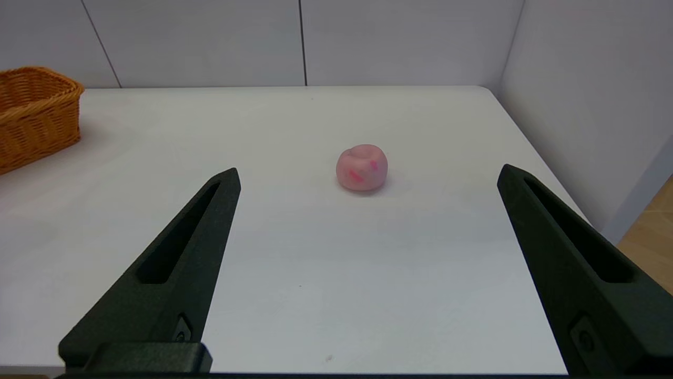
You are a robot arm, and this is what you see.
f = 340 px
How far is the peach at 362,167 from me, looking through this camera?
39.1 centimetres
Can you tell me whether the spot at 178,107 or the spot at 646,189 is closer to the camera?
the spot at 646,189
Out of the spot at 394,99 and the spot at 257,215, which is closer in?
the spot at 257,215
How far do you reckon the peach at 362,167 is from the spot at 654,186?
29.9 centimetres
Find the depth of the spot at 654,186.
34.4 centimetres
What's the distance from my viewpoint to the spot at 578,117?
43.1 centimetres
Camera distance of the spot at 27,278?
33.1 centimetres
